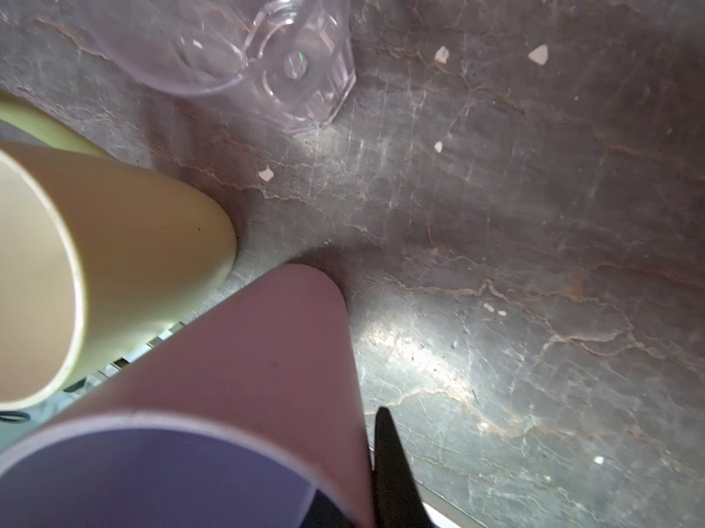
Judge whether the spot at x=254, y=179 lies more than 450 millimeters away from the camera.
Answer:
no
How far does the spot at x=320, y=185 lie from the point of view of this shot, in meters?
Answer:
0.18 meters
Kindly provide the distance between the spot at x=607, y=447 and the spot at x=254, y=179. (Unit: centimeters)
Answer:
26 centimeters
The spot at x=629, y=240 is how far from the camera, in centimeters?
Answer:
15 centimeters
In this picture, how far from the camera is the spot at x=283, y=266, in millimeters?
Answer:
175 millimeters
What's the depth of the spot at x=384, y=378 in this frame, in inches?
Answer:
7 inches
